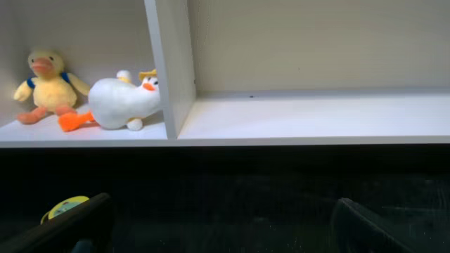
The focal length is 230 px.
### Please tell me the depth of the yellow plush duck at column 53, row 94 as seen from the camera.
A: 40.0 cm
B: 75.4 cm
A

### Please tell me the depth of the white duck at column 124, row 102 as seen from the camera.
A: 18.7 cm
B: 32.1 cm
B

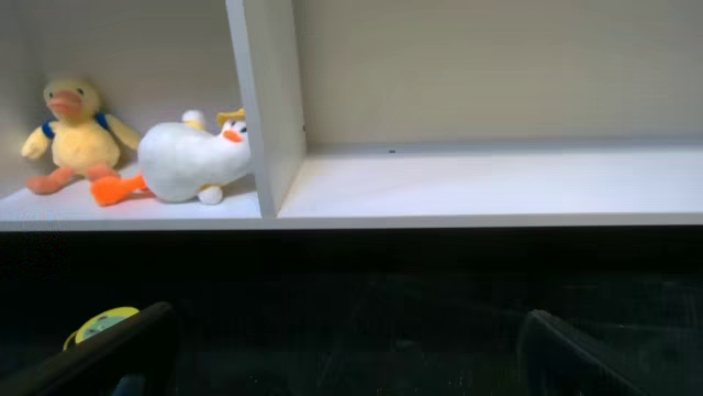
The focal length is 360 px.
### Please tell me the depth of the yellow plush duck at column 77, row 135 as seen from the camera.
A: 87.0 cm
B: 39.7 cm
B

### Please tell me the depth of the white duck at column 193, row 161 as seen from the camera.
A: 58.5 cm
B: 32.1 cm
B

